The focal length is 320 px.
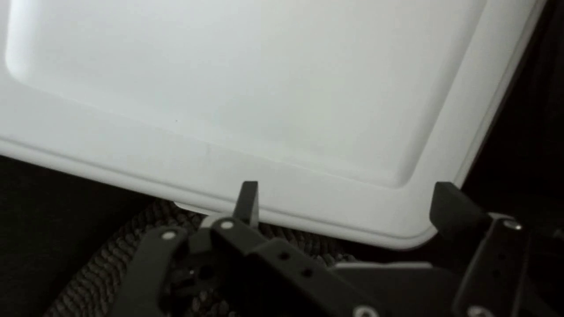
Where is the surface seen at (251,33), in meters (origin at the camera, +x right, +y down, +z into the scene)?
(-0.023, -0.091, 0.232)

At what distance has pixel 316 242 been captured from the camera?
0.300 meters

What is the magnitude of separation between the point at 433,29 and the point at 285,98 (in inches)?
5.09

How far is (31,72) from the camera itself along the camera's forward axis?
0.687ft

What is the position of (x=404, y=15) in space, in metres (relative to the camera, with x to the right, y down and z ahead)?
(0.092, -0.111, 0.248)

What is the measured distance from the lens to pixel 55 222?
0.379 m

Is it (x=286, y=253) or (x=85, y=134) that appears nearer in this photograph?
(x=286, y=253)

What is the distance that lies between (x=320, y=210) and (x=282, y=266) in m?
0.183

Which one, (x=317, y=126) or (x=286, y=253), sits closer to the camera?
(x=286, y=253)

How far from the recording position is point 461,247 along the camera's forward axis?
0.133 metres

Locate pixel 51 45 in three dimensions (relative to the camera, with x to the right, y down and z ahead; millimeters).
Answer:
(-150, -74, 209)

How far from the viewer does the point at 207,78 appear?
0.762 ft

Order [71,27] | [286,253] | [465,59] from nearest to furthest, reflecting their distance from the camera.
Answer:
[286,253] < [71,27] < [465,59]

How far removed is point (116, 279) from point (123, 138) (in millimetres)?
181

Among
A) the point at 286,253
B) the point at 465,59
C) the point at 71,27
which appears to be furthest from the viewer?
the point at 465,59

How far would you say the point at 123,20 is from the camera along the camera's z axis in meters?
0.214

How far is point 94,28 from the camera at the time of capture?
0.212 meters

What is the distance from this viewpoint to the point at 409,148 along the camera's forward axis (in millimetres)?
272

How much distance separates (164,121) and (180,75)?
0.035 meters

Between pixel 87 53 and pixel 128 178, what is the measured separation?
8.9cm

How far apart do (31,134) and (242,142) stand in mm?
140

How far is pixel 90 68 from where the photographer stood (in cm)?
21.6
